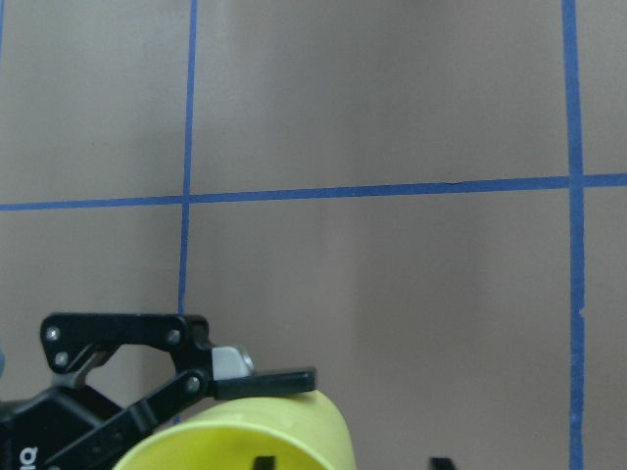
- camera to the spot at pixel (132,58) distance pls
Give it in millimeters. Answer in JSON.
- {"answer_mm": 589}
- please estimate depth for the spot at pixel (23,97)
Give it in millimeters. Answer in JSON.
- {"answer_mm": 685}
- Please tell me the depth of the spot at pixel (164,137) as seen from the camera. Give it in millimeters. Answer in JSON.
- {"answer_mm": 557}
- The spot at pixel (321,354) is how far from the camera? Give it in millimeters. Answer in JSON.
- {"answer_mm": 447}
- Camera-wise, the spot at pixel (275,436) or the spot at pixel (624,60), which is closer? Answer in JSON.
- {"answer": "spot at pixel (275,436)"}
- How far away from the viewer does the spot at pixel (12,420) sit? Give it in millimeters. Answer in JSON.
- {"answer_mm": 219}
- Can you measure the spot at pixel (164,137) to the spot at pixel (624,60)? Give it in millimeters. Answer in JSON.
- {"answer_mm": 475}
